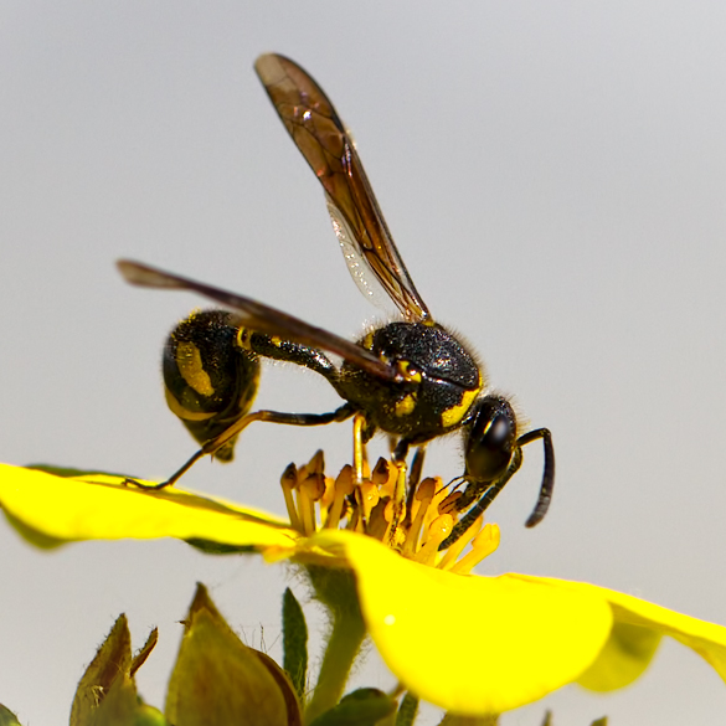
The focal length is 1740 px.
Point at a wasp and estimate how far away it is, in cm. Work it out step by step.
Pixel: (371, 366)
Endpoints: (256, 61), (528, 523)
Apparent size = √((528 - 256)² + (523 - 61)²) = 536 px
Physical size ≈ 1.8 cm
Distance from the camera = focal length × physical size / apparent size = 1740 × 1.8 / 536 = 5.8 cm
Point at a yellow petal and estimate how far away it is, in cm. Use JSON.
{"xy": [108, 510], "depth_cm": 4.9}
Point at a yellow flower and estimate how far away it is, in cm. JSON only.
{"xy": [398, 582], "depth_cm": 4.8}
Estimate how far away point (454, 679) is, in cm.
4.4
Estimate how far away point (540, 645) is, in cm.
4.6
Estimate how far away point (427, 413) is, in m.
0.058
